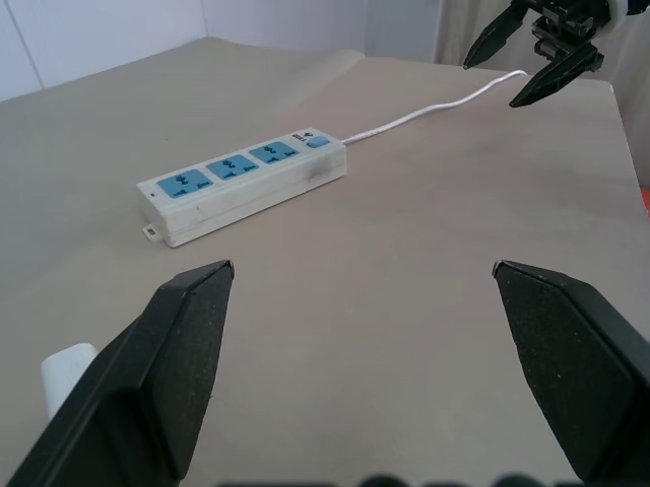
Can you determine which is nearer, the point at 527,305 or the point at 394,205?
the point at 527,305

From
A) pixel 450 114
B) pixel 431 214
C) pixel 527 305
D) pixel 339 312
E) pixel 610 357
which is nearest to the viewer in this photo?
pixel 610 357

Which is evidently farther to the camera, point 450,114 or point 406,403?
point 450,114

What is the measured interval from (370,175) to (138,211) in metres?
0.210

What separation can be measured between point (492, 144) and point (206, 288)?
42.0 centimetres

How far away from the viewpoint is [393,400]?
0.196m

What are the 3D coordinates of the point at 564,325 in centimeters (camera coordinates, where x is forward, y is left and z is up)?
(7.4, -4.4, -1.5)

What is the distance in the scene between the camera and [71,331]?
0.237 meters

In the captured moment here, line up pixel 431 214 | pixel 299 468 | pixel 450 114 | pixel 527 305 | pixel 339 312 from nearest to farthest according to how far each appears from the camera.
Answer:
pixel 527 305, pixel 299 468, pixel 339 312, pixel 431 214, pixel 450 114

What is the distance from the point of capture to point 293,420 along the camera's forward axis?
0.619 feet

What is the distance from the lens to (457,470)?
0.169 metres

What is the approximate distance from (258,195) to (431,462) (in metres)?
0.224

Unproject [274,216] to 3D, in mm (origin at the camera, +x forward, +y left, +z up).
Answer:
(330, 43, 24)

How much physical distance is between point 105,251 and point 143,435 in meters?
0.272

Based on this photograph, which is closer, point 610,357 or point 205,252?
point 610,357

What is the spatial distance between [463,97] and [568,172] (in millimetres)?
209

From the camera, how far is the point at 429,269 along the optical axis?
274 mm

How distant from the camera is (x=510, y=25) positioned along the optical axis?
0.363 meters

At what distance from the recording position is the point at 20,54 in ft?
1.826

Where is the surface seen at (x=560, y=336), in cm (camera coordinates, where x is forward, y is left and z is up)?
(7.5, -4.4, -1.7)

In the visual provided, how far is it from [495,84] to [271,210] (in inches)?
17.02

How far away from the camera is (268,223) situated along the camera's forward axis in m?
0.322

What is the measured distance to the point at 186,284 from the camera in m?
0.077
